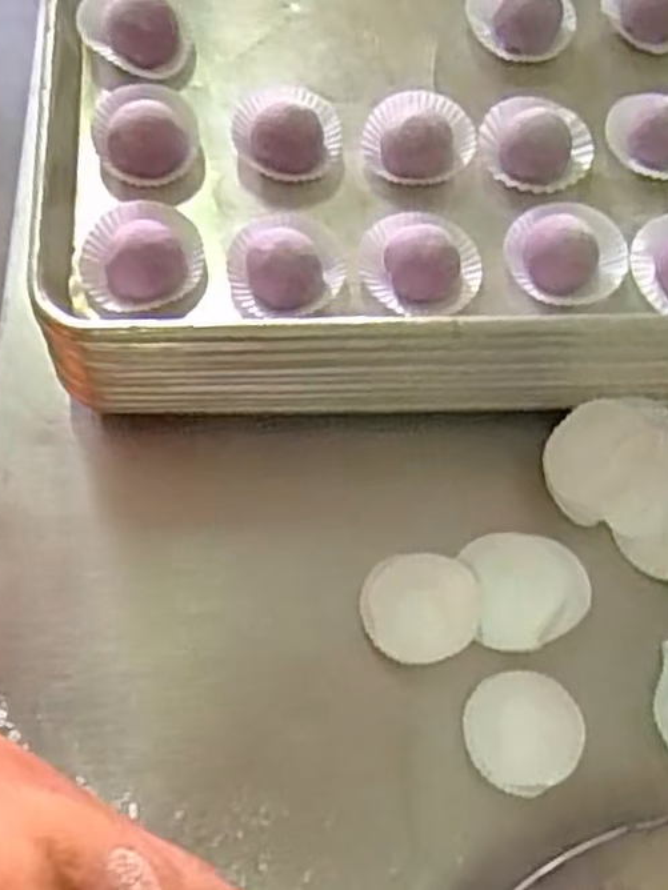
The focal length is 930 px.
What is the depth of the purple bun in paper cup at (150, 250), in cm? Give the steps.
Edges: (78, 260), (205, 260)
Physical span ≈ 6.3 cm
Span in the image = 205 - 78 = 127 px
Distance from the camera = focal length × physical span / span in the image = 930 × 6.3 / 127 = 46.1 cm
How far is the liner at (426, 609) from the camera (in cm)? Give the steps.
Edges: (358, 609), (480, 609)
Physical span ≈ 6.4 cm
Span in the image = 480 - 358 = 122 px
Distance from the camera = focal length × physical span / span in the image = 930 × 6.4 / 122 = 48.8 cm
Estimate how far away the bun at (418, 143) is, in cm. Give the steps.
Edges: (361, 139), (476, 139)
Physical span ≈ 6.0 cm
Span in the image = 476 - 361 = 115 px
Distance from the camera = focal length × physical span / span in the image = 930 × 6.0 / 115 = 48.5 cm
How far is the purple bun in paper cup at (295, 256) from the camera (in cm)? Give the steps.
Edges: (226, 266), (345, 266)
Physical span ≈ 5.9 cm
Span in the image = 345 - 226 = 119 px
Distance from the camera = focal length × physical span / span in the image = 930 × 5.9 / 119 = 46.1 cm
